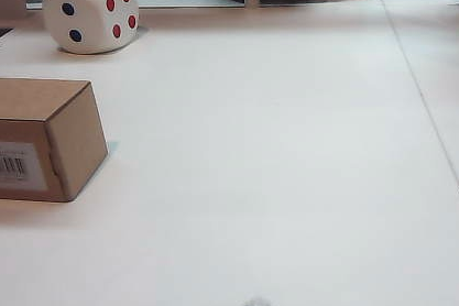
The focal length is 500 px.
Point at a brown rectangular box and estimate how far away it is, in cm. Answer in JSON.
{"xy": [24, 138], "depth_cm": 33.7}
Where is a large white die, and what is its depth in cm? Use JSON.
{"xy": [90, 6], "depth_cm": 56.7}
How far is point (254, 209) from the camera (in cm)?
34.9
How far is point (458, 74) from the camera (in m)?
0.54
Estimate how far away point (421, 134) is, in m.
0.43
